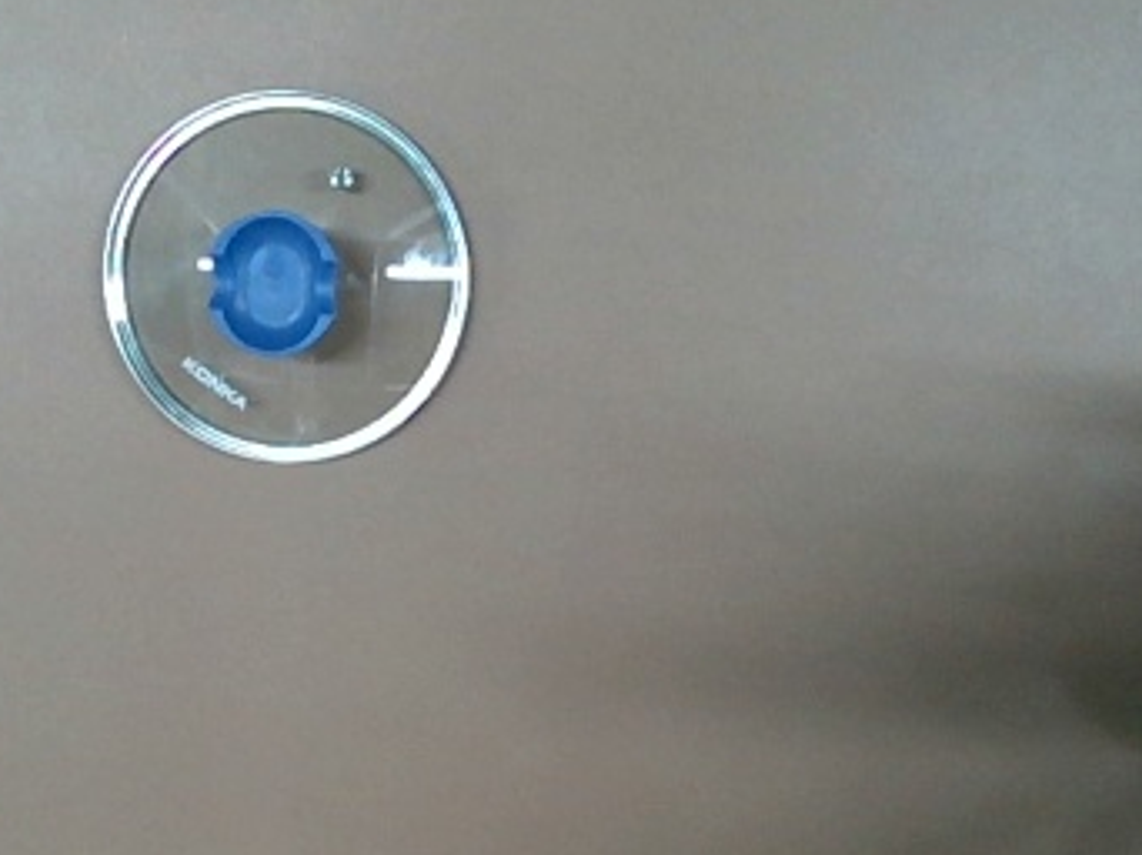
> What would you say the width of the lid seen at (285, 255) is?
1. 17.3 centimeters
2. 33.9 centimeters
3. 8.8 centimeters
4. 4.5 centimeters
1
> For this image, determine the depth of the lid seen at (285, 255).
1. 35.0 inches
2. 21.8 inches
2
